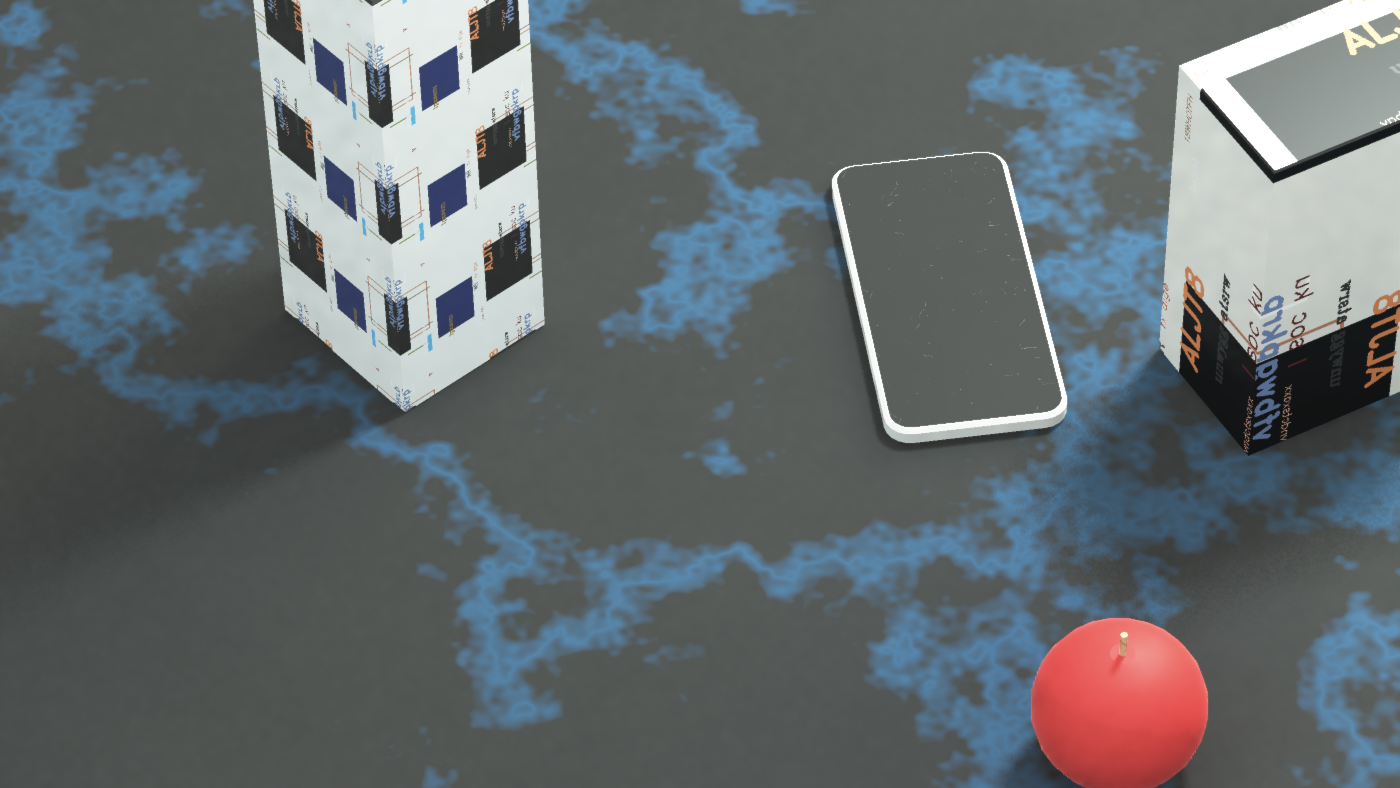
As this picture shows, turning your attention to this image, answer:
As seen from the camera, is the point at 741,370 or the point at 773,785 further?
the point at 741,370

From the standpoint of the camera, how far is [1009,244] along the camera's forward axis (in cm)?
208.2

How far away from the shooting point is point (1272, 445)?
2018 millimetres

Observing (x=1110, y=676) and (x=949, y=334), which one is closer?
(x=1110, y=676)

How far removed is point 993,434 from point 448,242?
0.220m

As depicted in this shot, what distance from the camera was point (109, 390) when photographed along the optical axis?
6.717 feet

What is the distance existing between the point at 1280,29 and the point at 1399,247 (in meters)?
0.093

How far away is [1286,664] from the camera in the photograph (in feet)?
6.385

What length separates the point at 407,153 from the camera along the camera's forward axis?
194.4 cm

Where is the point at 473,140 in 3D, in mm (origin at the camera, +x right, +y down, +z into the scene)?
(-83, -93, 1967)

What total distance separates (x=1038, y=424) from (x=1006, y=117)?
0.171m

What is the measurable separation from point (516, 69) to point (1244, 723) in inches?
14.05

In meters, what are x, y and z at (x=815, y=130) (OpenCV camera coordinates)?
(0.046, -0.106, 2.139)

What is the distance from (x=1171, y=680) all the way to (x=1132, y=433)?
17.4 centimetres

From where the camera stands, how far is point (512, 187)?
6.564ft

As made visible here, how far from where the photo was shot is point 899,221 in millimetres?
2092

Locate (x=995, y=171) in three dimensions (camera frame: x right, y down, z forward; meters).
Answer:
(0.117, -0.088, 2.110)

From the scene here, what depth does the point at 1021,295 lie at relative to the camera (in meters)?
2.063

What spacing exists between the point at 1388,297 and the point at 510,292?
1.091ft

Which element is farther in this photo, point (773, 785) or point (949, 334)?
point (949, 334)

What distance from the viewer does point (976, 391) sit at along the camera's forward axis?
2029 millimetres
